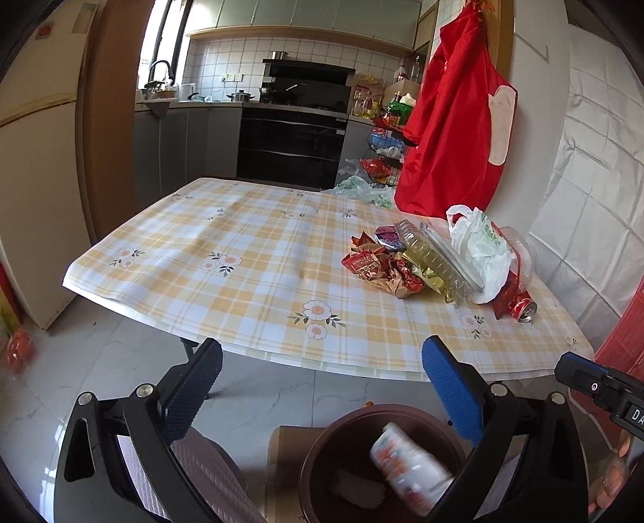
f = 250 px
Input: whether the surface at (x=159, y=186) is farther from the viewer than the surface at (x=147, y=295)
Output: yes
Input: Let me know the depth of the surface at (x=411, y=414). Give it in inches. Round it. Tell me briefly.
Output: Somewhere near 13 inches.
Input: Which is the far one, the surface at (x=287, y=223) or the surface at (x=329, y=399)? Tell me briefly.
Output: That's the surface at (x=329, y=399).
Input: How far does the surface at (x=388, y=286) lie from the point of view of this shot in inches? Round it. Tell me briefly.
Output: I'd say 15 inches.
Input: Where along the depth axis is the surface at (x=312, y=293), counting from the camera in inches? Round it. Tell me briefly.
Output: Looks like 14 inches.
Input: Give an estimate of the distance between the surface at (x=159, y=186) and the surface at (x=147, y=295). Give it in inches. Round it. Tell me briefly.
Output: 58 inches
